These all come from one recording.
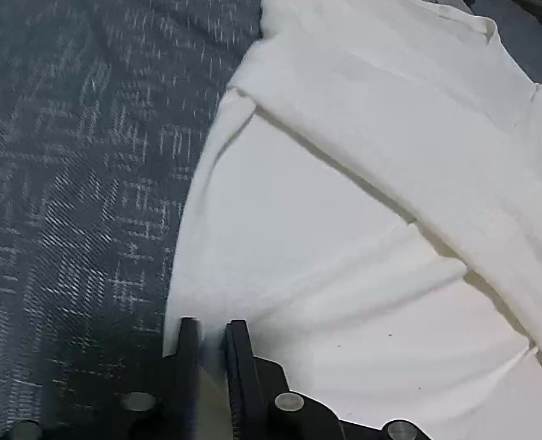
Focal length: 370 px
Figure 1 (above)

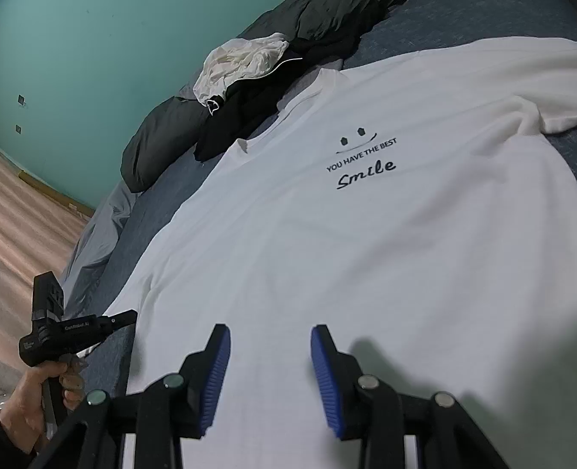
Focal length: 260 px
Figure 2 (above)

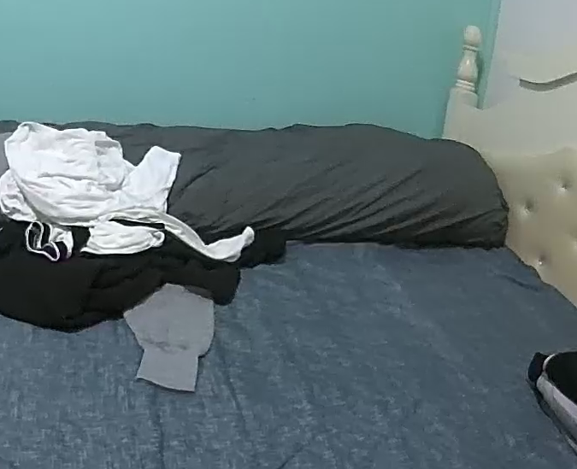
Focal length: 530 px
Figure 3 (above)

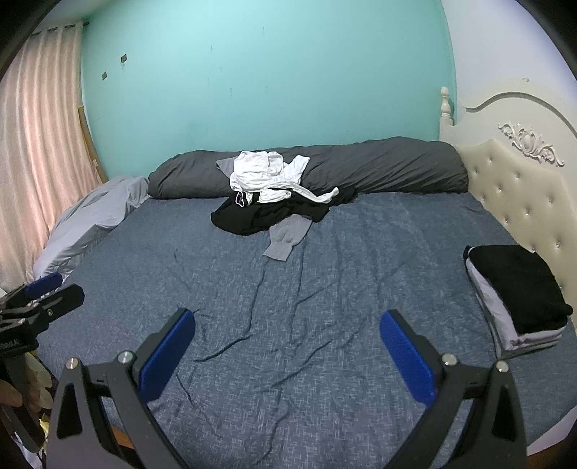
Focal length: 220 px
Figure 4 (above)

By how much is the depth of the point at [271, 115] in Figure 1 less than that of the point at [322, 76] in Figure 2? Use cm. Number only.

16.0

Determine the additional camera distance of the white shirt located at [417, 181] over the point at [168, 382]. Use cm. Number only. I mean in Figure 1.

9.6

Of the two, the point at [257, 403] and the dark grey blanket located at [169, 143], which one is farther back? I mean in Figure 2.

dark grey blanket located at [169, 143]

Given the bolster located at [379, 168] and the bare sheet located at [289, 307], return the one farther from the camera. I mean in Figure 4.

bolster

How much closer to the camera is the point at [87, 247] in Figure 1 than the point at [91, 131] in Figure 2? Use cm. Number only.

92.0

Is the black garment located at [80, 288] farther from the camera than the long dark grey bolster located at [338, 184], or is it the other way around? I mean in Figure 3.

long dark grey bolster

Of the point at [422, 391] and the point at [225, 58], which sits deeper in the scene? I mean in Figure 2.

point at [225, 58]

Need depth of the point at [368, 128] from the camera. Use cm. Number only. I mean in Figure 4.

104.3

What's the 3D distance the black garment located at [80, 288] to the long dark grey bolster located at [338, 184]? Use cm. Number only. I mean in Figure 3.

61.6

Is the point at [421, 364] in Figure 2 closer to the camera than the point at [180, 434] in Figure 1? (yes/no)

no

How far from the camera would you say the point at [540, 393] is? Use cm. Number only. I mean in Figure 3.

75.6

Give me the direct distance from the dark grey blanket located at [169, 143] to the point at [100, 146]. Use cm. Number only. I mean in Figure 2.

70.1

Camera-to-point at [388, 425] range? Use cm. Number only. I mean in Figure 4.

24.8

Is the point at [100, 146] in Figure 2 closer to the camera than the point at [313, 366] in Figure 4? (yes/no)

no

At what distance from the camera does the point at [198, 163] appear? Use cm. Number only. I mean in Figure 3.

108.7

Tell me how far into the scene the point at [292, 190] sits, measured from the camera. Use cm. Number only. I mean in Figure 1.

15.8

